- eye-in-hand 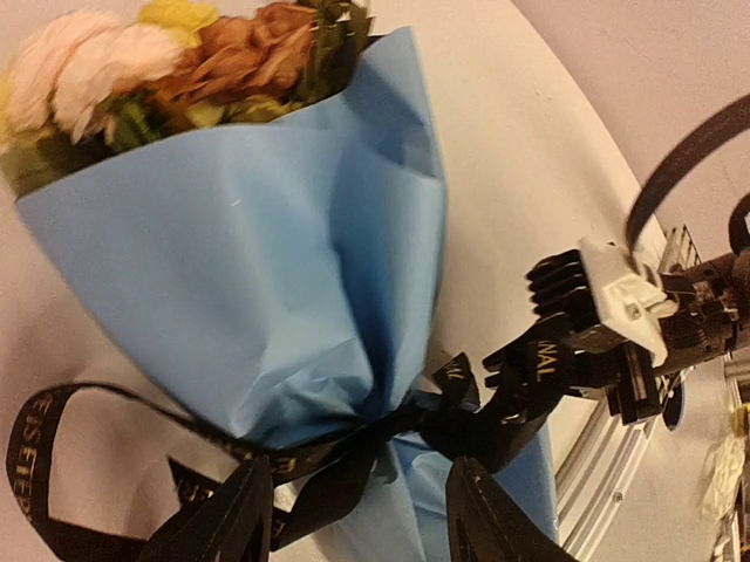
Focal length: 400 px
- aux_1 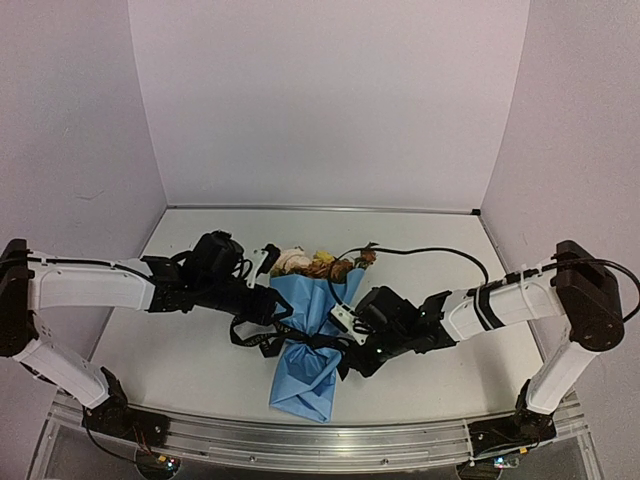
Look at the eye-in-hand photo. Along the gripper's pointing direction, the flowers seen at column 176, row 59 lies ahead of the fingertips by 11.1 cm.
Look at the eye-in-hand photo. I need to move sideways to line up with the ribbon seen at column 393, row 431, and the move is 1.2 cm to the right.
